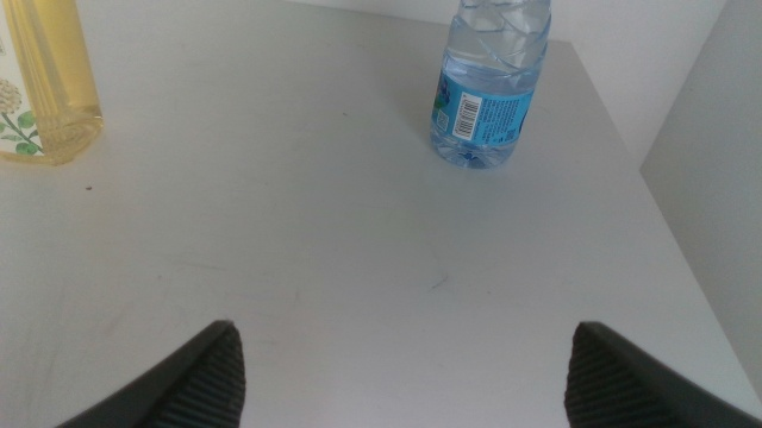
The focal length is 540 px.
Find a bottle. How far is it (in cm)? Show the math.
Location: (501, 27)
Edge pixels: (442, 70), (534, 89)
Size in the image = √((534 − 442)² + (89 − 70)²) = 94 px
Actual size ≈ 6.1 cm
Distance = focal length × actual size / size in the image = 540 × 6.1 / 94 = 35.0 cm
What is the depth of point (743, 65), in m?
0.501
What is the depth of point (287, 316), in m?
0.276
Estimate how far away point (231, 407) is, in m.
0.109
